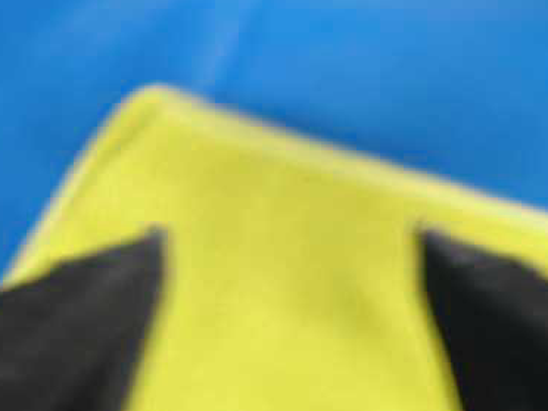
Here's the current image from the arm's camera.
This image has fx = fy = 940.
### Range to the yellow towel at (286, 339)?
I'd say 35 centimeters.

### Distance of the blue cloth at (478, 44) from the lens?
46 centimeters.

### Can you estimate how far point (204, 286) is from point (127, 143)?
Just about 8 centimeters.

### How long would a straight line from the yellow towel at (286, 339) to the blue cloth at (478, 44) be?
approx 19 centimeters

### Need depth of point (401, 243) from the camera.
Roughly 37 centimeters.

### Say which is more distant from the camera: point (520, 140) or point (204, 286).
Point (520, 140) is the more distant one.

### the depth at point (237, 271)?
Its depth is about 37 centimeters.

